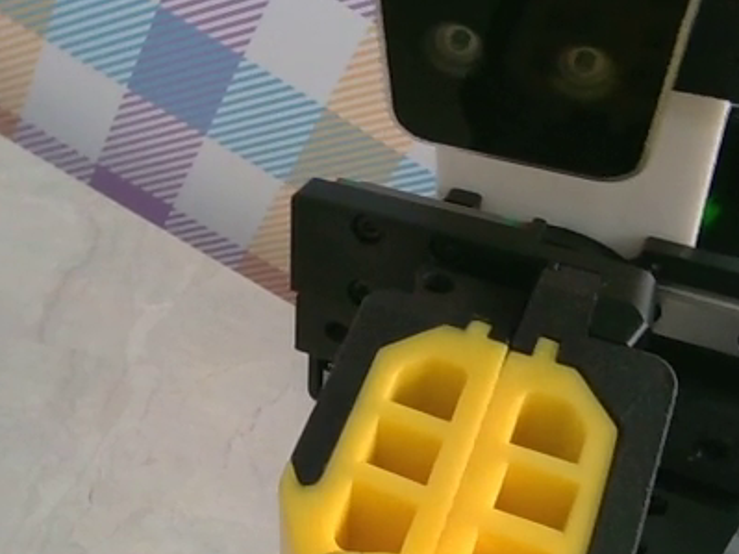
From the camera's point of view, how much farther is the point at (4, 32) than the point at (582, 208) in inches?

The point at (4, 32) sits 22.1 inches further back.

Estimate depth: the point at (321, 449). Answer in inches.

About 4.3 inches.

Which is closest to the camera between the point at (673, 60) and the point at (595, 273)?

I'd say the point at (673, 60).

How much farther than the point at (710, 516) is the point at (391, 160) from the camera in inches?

Roughly 22.3 inches farther from the camera.

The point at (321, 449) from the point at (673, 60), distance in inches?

Straight line: 2.9 inches.

